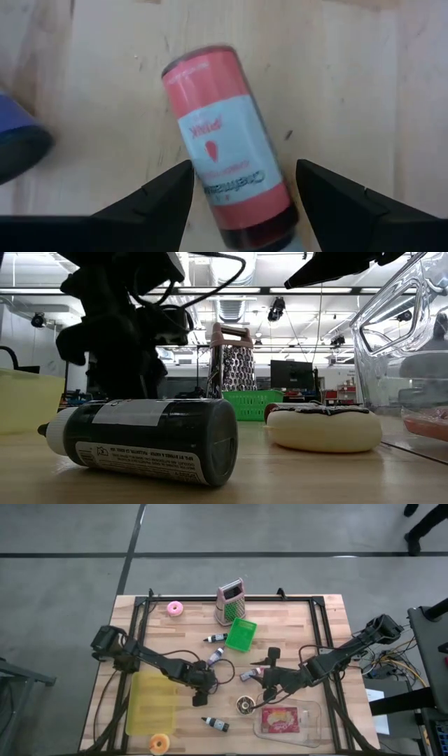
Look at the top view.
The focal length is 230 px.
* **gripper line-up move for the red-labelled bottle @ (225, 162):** 1.0 cm left, 1.7 cm up
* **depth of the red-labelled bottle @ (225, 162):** 7.9 cm
